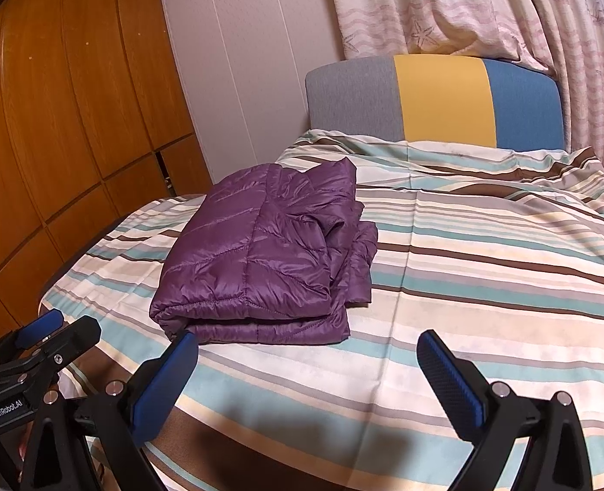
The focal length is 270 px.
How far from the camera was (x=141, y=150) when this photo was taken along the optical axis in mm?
1265

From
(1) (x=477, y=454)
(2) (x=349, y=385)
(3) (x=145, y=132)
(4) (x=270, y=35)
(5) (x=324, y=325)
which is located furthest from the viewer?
(3) (x=145, y=132)

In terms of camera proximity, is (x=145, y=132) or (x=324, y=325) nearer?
(x=324, y=325)

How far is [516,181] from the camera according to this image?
679mm

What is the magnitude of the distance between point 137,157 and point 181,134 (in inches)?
15.12

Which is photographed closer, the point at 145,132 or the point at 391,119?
the point at 391,119

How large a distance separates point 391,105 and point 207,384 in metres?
1.052

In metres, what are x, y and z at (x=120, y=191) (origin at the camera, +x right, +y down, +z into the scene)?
(-0.973, -0.301, 1.166)

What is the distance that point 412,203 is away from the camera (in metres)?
0.463

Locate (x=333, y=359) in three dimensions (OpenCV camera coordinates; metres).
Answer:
(0.031, 0.110, 0.240)

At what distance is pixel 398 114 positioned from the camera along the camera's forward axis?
0.894 metres

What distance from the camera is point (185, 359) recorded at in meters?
0.093

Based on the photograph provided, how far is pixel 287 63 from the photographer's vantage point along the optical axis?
1200mm

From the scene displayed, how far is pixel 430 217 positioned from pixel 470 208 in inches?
3.52

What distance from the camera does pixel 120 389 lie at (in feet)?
0.195

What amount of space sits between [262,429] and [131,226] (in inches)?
29.63

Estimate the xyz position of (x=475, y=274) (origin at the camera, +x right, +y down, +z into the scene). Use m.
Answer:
(0.226, 0.034, 0.291)

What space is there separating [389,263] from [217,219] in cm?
23.4

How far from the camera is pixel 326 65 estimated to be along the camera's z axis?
3.190 ft

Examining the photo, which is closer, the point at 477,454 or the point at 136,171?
the point at 477,454

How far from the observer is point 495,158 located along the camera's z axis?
0.767m

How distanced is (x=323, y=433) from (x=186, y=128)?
6.133 ft

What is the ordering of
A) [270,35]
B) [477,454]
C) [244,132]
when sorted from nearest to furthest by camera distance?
[477,454], [270,35], [244,132]
